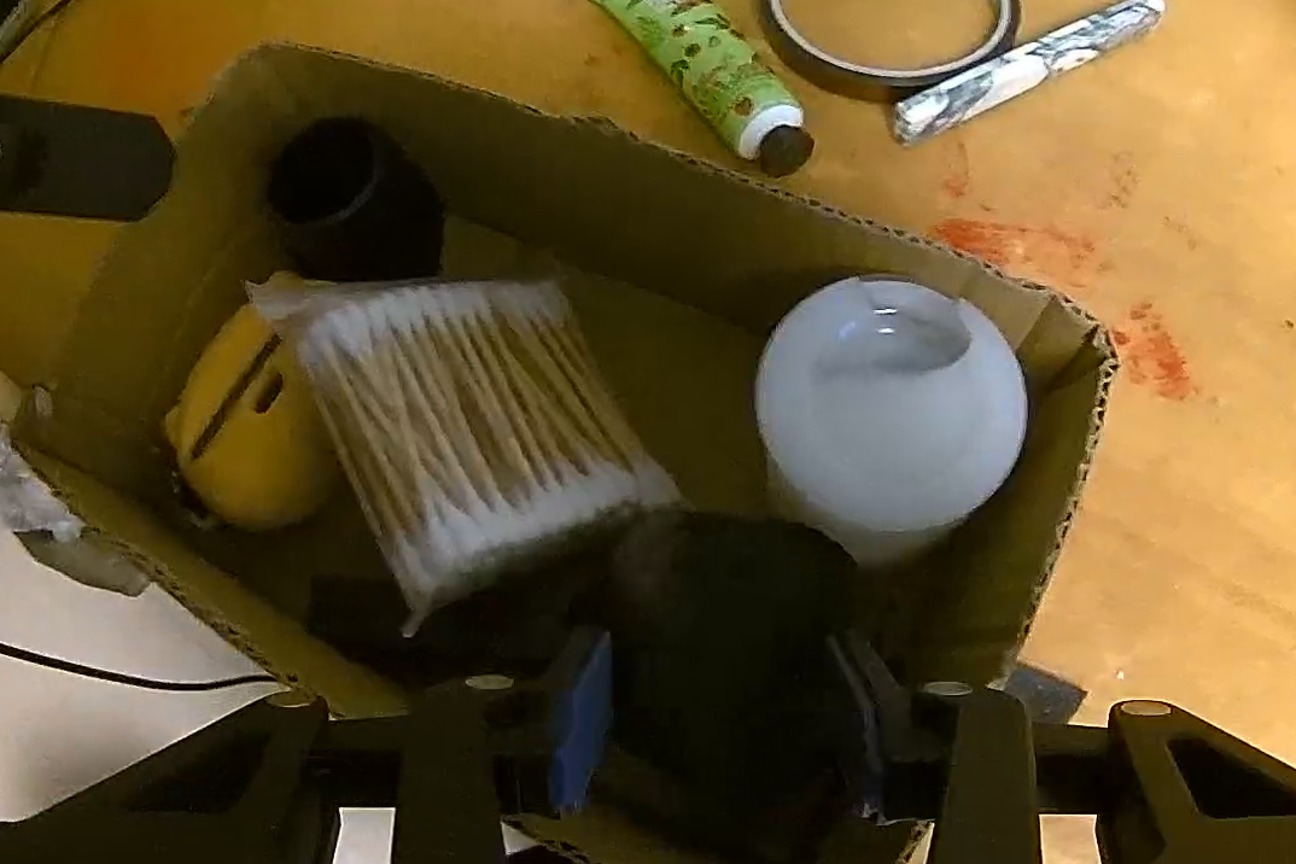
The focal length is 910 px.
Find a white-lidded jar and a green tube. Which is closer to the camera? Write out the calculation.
White-lidded jar: pixel (889, 407), depth ≈ 17.7 cm
Green tube: pixel (698, 53), depth ≈ 26.5 cm
Compare the depths: 17.7 < 26.5
Closer: white-lidded jar
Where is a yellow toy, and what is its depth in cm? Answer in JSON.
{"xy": [246, 432], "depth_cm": 20.7}
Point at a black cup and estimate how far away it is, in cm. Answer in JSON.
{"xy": [354, 196], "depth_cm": 23.8}
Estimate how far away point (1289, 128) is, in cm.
27.0
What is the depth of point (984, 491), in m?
0.171
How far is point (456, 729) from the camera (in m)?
0.086
